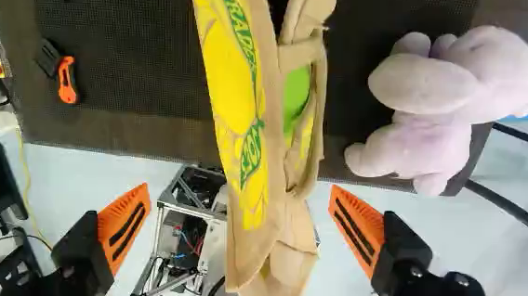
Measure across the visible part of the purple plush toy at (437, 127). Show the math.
True size: about 25.3 cm
Edge pixels: (418, 191), (468, 31)
Apparent size = sqrt((468 - 418)^2 + (191 - 31)^2) = 168 px
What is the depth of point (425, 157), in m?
0.351
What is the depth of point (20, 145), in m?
1.363
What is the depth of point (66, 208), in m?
1.516
